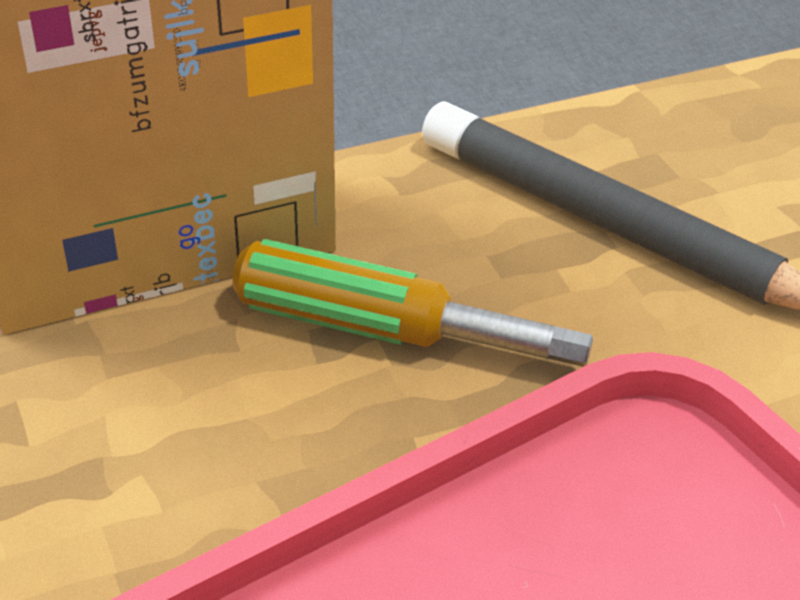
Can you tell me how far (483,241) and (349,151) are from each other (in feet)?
0.192

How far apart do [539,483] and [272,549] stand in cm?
6.8

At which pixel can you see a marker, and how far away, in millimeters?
(615, 206), 385 millimeters

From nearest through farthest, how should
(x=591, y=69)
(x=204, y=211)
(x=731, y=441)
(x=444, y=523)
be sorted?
(x=444, y=523) → (x=731, y=441) → (x=204, y=211) → (x=591, y=69)

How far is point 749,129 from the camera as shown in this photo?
43.5cm

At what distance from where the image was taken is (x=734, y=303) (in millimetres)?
374

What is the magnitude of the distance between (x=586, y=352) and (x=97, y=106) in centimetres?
13.6

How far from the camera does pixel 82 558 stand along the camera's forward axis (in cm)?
30.6

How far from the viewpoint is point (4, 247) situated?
1.112ft

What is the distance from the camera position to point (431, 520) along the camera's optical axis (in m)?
0.312

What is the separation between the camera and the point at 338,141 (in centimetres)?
173.5

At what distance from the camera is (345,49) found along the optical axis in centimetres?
189.6

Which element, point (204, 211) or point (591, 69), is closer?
point (204, 211)

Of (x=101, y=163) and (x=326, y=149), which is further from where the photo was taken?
(x=326, y=149)

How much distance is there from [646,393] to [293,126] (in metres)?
0.115

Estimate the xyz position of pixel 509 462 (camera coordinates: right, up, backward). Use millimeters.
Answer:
(27, -40, -326)

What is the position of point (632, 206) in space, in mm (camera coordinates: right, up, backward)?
(67, 27, -383)

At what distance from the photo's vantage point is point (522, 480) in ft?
1.056
